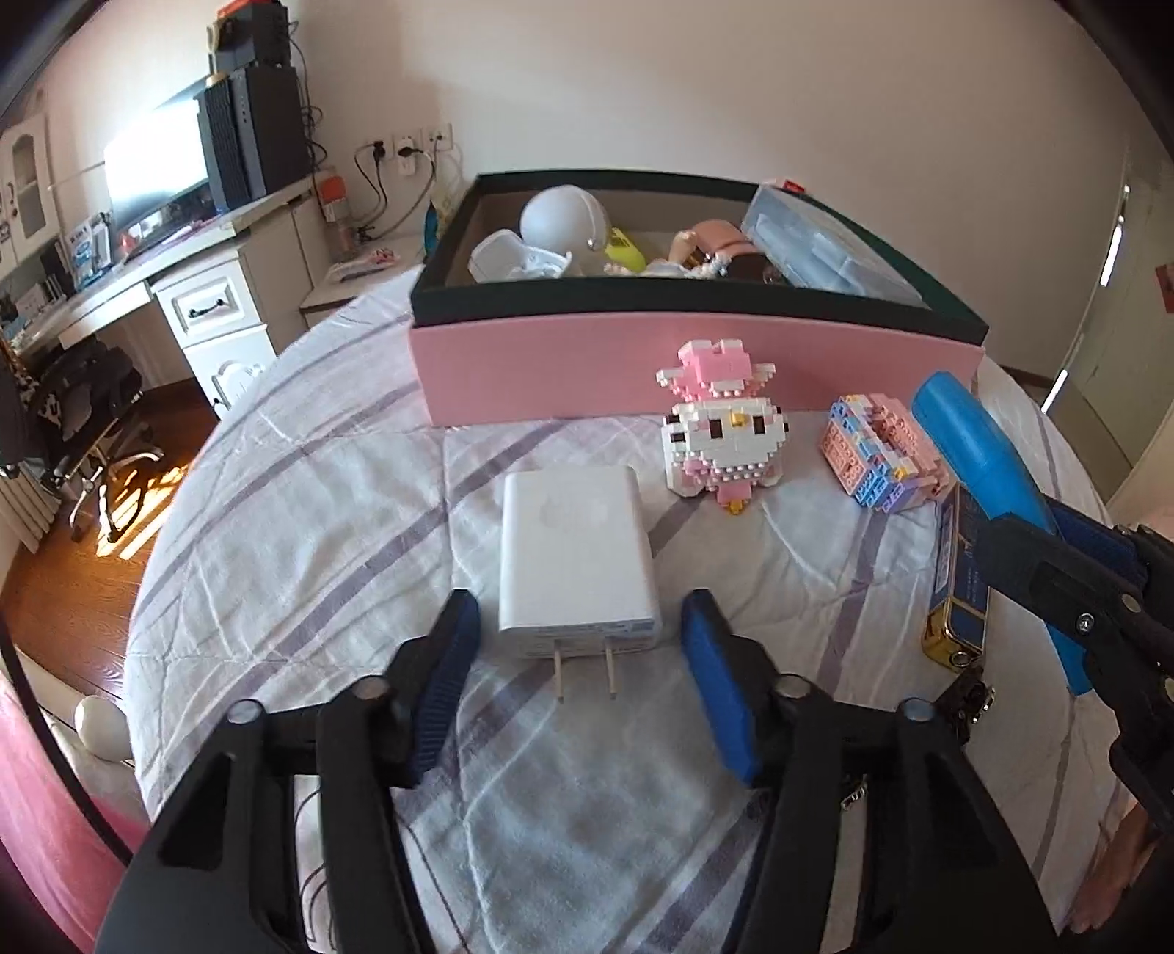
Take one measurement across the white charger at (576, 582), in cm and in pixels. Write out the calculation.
True span ≈ 5.3 cm
Endpoints: (570, 465), (581, 656)
Span in pixels = √((581 - 570)² + (656 - 465)²) = 191 px
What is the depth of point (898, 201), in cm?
107.1
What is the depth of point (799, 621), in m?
0.119
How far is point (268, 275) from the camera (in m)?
0.761
